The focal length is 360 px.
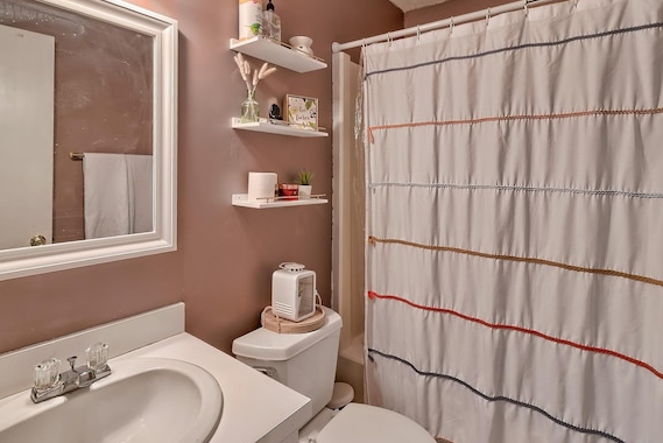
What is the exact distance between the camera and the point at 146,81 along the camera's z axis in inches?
43.8

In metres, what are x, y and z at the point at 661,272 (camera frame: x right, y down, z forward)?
(1.06, 0.16, 1.16)

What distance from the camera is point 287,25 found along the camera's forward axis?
158 centimetres

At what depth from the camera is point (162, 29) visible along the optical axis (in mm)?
1129

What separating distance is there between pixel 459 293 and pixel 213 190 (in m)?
1.08

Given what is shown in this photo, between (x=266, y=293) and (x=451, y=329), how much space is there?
815 millimetres

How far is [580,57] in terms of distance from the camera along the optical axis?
127cm

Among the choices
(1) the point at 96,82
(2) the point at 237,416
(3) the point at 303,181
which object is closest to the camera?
(2) the point at 237,416

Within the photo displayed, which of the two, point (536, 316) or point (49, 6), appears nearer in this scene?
point (49, 6)

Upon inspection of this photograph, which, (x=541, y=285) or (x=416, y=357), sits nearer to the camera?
(x=541, y=285)

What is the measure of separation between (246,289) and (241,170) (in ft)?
1.55

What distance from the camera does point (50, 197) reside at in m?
0.94

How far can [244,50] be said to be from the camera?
4.44 feet

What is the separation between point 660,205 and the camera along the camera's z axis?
1165 millimetres

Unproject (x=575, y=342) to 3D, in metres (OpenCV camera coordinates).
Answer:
(0.88, 0.44, 1.31)

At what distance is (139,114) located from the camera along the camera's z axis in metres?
1.10

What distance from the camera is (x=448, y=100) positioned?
1.53m

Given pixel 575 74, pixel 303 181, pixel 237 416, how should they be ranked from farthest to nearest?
1. pixel 303 181
2. pixel 575 74
3. pixel 237 416

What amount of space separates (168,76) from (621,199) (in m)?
1.54

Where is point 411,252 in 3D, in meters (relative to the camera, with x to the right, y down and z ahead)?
(0.36, 0.14, 1.65)

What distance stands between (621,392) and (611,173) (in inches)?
29.8

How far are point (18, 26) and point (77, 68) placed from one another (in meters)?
0.14

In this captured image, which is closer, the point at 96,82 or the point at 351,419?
the point at 96,82
